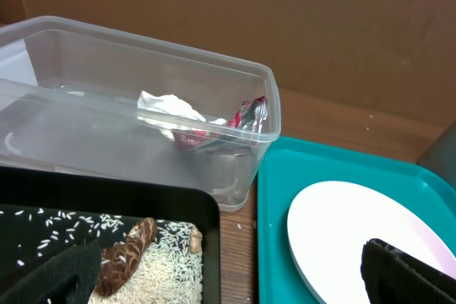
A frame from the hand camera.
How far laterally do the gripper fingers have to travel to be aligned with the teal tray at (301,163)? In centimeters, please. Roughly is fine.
Roughly 10cm to the right for the teal tray at (301,163).

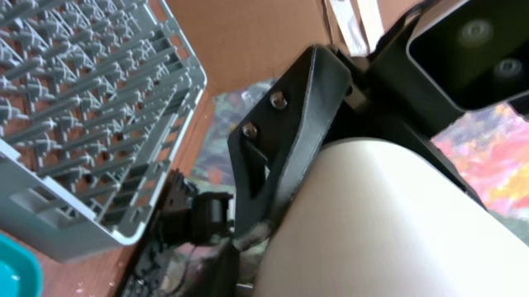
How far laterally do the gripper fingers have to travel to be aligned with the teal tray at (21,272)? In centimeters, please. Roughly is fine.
Roughly 27cm to the left for the teal tray at (21,272).

